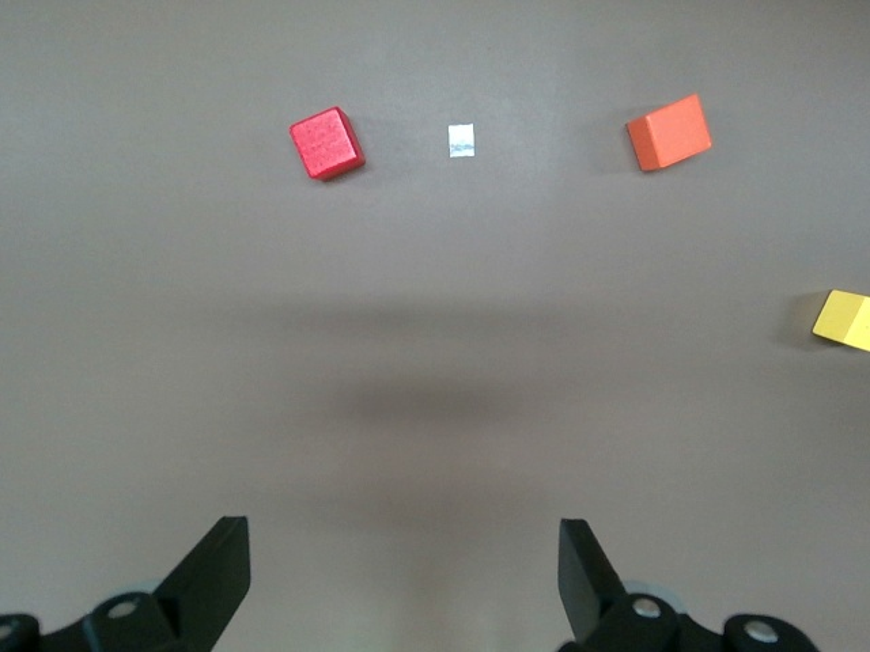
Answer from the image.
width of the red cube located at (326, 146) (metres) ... 0.053
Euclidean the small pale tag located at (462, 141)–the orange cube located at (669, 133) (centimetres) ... 18.9
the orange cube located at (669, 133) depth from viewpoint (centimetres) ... 47.1
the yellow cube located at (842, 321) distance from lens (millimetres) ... 531
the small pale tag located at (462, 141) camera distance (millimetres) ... 513
